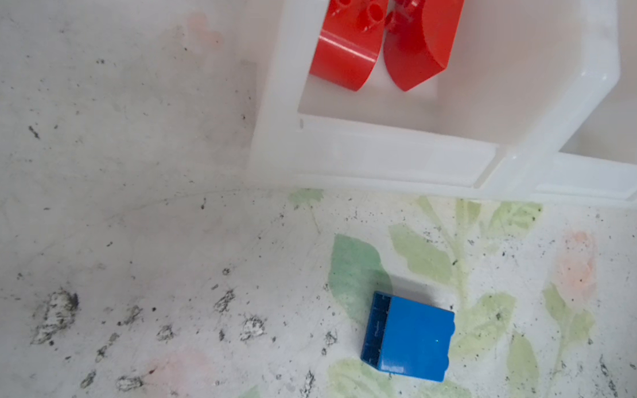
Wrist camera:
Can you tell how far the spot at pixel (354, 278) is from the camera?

Roughly 179 millimetres from the viewpoint.

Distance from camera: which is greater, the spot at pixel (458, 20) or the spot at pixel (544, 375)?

The spot at pixel (544, 375), it's more distant.

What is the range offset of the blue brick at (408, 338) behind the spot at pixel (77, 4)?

The blue brick at (408, 338) sits 26 millimetres further back.

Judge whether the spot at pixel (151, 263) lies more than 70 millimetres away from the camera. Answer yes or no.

yes

